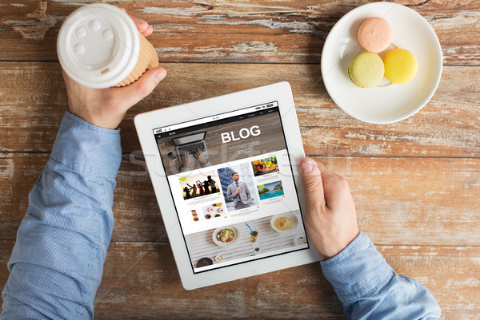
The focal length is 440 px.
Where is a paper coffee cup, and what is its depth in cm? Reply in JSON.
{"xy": [103, 47], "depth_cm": 48.2}
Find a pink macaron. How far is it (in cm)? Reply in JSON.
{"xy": [375, 34], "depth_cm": 57.8}
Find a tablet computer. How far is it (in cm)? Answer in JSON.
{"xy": [229, 184], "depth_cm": 57.5}
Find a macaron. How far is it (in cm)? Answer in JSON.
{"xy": [366, 69], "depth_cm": 58.1}
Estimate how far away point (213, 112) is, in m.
0.559
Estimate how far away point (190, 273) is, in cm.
59.9
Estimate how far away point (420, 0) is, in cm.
61.9
